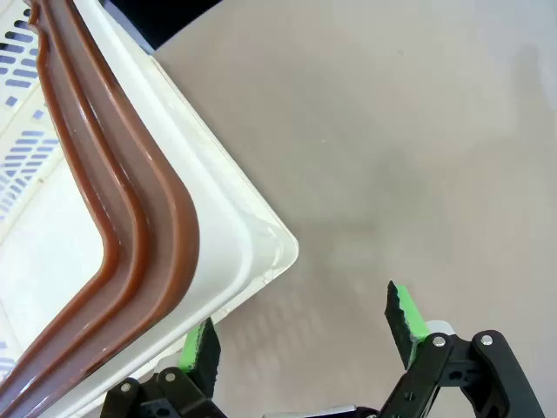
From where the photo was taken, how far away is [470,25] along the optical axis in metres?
0.243

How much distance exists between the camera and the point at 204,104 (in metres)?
0.256

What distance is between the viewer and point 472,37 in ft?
0.785
